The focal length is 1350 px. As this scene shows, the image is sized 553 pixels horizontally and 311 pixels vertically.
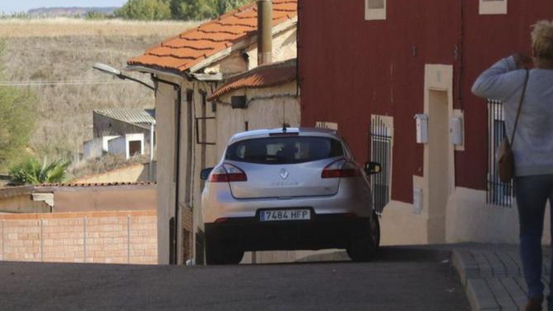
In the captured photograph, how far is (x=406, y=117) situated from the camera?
20783 millimetres

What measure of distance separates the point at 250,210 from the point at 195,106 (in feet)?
54.7

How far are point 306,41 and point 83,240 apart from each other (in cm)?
1299

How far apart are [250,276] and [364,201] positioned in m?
2.86

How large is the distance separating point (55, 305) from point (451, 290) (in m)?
3.10

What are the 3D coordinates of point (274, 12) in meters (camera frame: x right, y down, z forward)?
(-0.05, -3.32, 31.49)

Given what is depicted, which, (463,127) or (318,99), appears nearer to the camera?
(463,127)

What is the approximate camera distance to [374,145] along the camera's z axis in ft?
73.8

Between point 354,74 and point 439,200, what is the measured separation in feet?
14.0

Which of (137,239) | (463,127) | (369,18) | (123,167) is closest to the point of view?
(463,127)

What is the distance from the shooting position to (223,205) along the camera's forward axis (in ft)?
47.8

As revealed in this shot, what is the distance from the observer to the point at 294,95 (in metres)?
26.3

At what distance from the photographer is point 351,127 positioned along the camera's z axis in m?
23.5

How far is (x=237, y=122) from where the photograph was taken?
2758 centimetres

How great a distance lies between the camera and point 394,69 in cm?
2129

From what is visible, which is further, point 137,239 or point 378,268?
point 137,239

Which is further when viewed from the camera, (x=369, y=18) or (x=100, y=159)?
(x=100, y=159)

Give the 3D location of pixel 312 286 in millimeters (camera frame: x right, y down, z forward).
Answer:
(296, 1087, 11240)

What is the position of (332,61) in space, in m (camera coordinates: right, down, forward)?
(1.02, -1.71, 24.56)

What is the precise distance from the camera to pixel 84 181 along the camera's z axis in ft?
171

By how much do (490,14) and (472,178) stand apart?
85.6 inches

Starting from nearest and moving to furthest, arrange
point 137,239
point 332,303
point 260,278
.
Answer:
point 332,303 < point 260,278 < point 137,239

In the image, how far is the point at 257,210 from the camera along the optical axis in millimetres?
14506
